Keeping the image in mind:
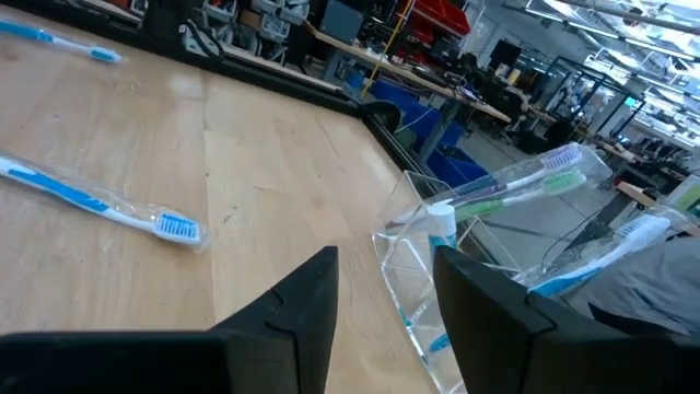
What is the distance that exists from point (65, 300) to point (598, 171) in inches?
14.02

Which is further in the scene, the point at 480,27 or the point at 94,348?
the point at 480,27

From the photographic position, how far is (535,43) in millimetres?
4560

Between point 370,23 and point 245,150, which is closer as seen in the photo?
point 245,150

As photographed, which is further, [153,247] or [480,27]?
[480,27]

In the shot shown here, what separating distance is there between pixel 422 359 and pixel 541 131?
209.27 inches

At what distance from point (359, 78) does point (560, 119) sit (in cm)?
292.0

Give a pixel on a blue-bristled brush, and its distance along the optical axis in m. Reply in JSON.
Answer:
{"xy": [103, 207], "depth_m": 0.244}

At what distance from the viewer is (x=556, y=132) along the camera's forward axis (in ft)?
15.471

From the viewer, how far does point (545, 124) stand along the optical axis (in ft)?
15.718

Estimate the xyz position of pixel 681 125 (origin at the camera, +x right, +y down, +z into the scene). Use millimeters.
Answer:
(3782, -843, 4017)

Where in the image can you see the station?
[481,252]

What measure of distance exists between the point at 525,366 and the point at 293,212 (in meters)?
0.302

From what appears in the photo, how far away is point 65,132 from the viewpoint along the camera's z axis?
11.66 inches

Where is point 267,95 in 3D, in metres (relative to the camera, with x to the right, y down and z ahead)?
(-0.140, -0.171, 0.585)

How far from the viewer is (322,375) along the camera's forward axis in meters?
0.082

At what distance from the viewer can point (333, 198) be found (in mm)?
407

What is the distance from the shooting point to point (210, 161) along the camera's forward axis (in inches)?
14.09

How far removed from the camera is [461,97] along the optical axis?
262.1 centimetres
